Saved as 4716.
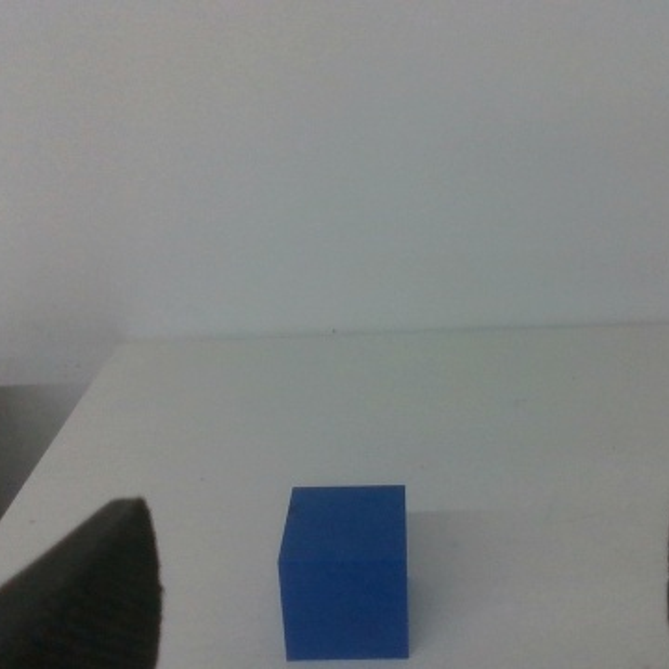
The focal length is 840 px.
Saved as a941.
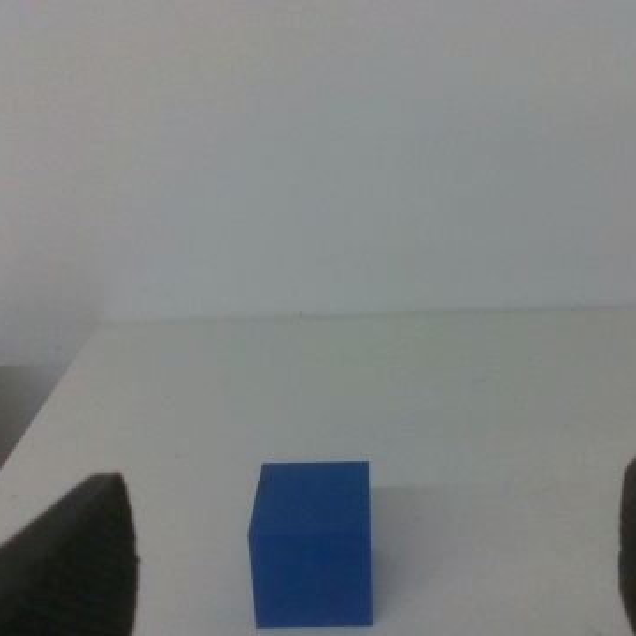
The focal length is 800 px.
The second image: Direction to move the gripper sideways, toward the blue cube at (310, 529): left.
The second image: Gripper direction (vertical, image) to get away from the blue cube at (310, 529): up.
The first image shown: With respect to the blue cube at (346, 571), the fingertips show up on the right side of the frame.
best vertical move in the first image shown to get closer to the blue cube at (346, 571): down
